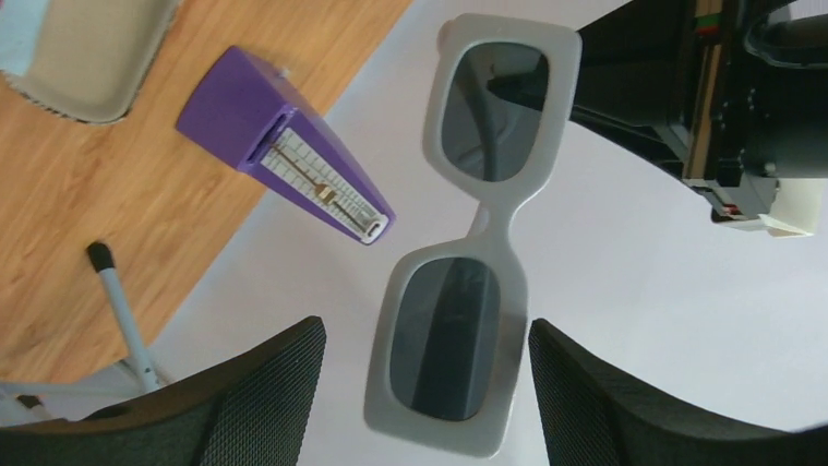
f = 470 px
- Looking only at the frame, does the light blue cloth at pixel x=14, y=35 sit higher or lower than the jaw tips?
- higher
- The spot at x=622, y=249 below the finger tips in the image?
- no
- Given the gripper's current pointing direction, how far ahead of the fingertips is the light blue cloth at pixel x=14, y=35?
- about 15.8 centimetres
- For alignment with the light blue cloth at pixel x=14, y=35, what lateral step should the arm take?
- 21.2 centimetres left
